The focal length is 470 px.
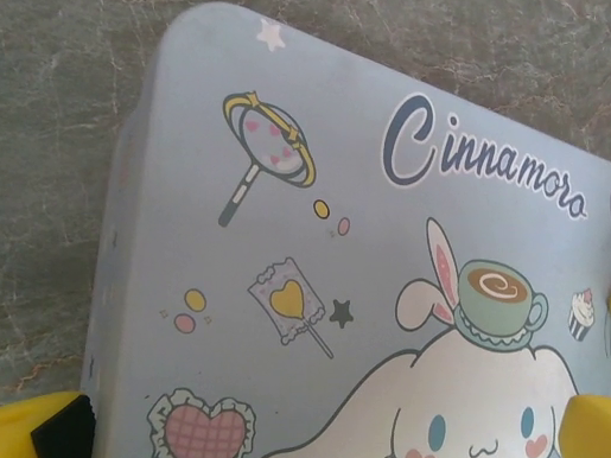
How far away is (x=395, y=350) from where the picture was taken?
0.102 meters

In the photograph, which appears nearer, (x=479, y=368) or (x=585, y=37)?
(x=479, y=368)

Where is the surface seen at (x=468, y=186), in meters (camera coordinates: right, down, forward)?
(0.040, -0.010, 0.115)

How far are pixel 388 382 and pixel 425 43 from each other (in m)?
0.174

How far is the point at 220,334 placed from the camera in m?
0.082

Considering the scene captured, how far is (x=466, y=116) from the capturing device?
0.380ft

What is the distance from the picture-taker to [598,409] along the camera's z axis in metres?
0.080

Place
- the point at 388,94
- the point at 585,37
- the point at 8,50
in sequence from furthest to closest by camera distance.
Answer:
the point at 585,37 → the point at 8,50 → the point at 388,94

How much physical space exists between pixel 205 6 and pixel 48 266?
3.61 inches

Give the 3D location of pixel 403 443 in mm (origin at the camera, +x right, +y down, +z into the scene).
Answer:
(22, 48, 102)

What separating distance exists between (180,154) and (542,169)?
0.102 m

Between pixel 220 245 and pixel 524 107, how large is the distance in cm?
23.2

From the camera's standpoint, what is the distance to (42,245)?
0.137 meters

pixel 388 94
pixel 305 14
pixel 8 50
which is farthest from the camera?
pixel 305 14

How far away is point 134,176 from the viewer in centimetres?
8.1

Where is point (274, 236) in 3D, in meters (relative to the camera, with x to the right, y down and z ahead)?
(-0.006, 0.001, 0.088)

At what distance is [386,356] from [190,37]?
0.245 feet

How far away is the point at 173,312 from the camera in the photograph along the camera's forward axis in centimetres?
8.0

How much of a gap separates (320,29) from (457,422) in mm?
153

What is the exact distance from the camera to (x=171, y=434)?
0.265 ft

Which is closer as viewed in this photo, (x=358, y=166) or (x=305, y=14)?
(x=358, y=166)

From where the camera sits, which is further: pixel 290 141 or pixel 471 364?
pixel 471 364

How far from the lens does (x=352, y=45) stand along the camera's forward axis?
0.197 meters
